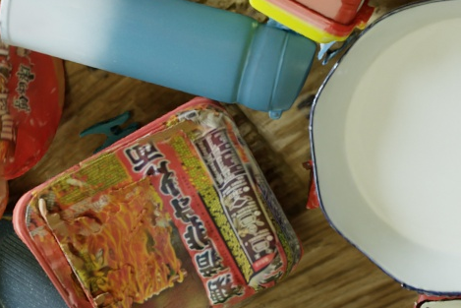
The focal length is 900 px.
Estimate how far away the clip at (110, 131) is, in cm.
75.1
